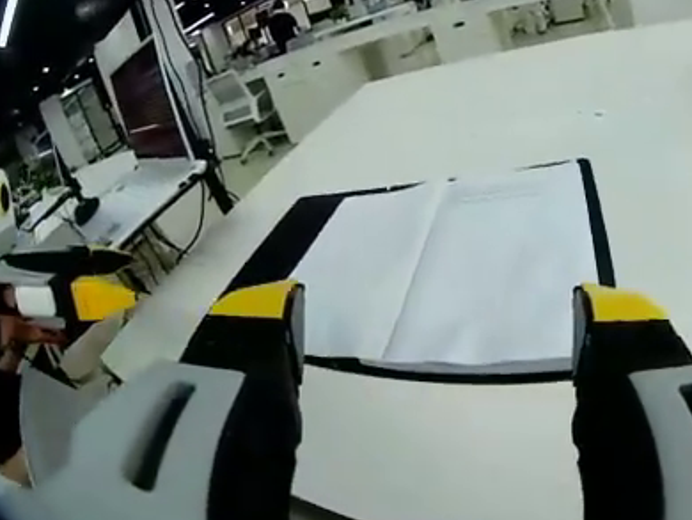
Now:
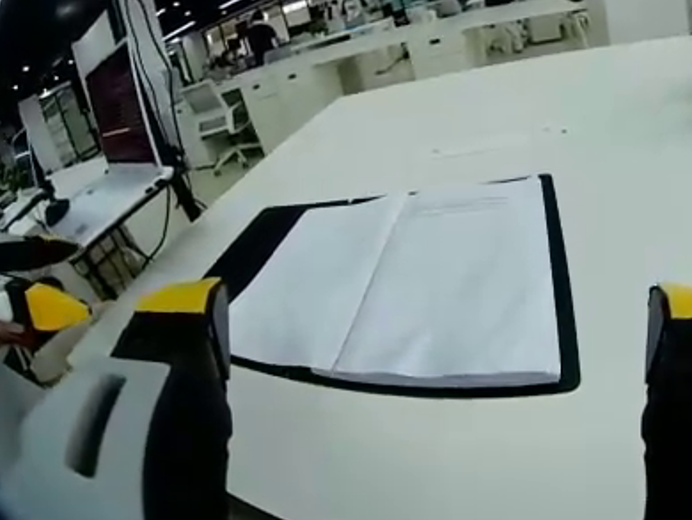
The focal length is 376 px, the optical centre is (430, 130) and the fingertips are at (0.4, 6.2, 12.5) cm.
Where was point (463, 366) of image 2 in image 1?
[510, 352]
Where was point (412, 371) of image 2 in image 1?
[460, 359]
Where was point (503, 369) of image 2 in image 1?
[549, 355]
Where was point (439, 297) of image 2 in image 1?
[484, 284]
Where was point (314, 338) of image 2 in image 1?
[362, 328]
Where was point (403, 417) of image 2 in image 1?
[450, 405]
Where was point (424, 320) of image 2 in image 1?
[471, 308]
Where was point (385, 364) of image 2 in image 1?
[433, 353]
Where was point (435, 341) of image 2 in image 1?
[482, 328]
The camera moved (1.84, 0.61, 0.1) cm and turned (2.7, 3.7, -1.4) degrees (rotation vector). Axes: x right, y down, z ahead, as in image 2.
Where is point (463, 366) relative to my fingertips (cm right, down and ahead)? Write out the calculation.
In image 1: (510, 352)
Lens distortion: too large to triangulate
Depth ≈ 24.5 cm
Right of the camera ≈ 2.5 cm
Down from the camera ≈ 18.0 cm
From the fingertips = (right, down, depth) - fingertips = (2.5, 18.0, 24.5) - (0.4, 6.2, 12.5) = (2.1, 11.8, 12.0) cm
If I closed now, would that point be between the fingertips? no
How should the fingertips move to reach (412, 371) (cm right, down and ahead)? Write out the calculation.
In image 1: (460, 359)
Lens distortion: too large to triangulate
Depth ≈ 25.1 cm
Right of the camera ≈ -1.4 cm
Down from the camera ≈ 19.0 cm
From the fingertips = (right, down, depth) - fingertips = (-1.4, 19.0, 25.1) - (0.4, 6.2, 12.5) = (-1.8, 12.8, 12.6) cm
If I closed now, would that point be between the fingertips? no
